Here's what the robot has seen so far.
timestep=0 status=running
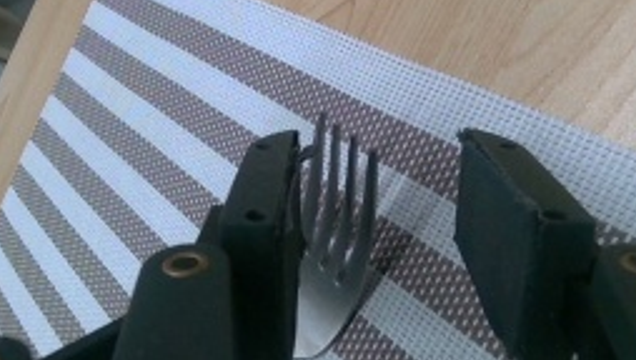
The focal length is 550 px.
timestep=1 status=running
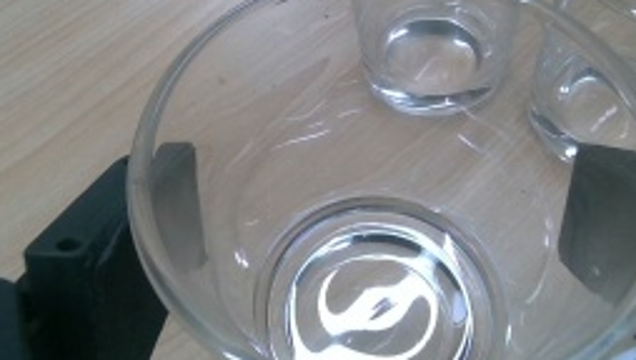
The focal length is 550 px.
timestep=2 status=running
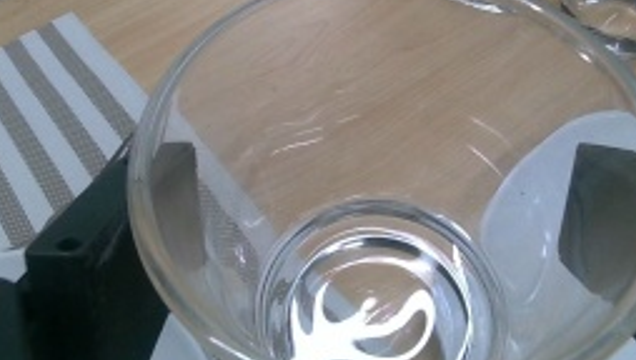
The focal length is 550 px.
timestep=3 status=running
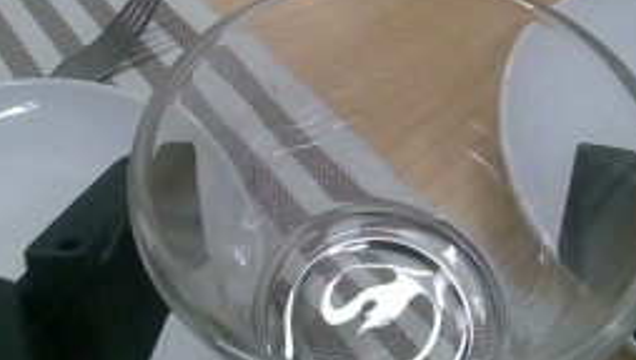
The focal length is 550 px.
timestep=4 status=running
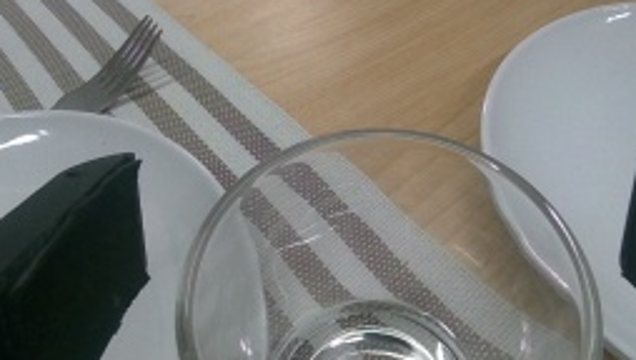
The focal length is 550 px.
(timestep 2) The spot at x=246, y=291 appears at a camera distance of 125 mm.
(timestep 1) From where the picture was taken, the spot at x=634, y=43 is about 145 mm away.
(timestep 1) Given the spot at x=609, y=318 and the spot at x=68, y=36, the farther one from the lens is the spot at x=68, y=36.
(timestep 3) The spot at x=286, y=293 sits 138 mm from the camera.
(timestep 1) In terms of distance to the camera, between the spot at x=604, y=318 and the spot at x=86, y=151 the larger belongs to the spot at x=86, y=151.
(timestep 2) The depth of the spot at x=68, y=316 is 69 mm.
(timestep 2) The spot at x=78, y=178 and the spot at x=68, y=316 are 224 mm apart.
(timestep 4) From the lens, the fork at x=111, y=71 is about 259 mm away.
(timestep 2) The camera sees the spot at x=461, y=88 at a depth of 109 mm.
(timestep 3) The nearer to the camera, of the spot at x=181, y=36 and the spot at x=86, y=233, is the spot at x=86, y=233.
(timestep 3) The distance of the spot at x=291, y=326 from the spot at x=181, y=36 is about 171 mm.
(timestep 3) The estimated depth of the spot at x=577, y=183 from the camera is 89 mm.
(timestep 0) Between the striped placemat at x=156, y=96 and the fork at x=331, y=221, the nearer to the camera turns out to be the fork.
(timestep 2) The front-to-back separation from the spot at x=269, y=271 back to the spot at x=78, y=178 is 138 mm.
